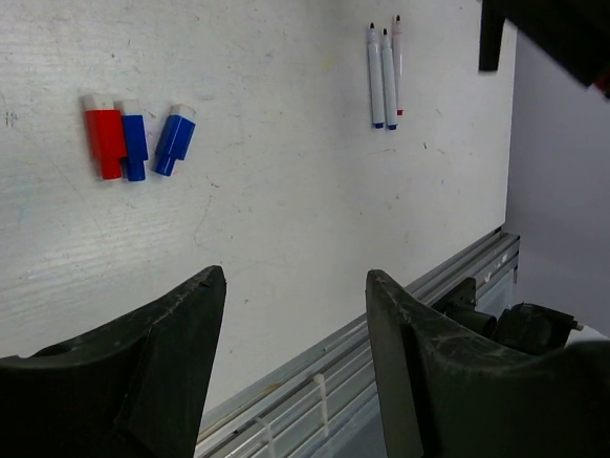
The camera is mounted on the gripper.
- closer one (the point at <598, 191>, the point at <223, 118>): the point at <223, 118>
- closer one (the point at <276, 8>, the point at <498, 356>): the point at <498, 356>
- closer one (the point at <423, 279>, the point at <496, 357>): the point at <496, 357>
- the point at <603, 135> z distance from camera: 59.5 centimetres
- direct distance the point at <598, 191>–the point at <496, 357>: 69.5 centimetres
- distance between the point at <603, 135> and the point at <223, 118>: 59.6 centimetres
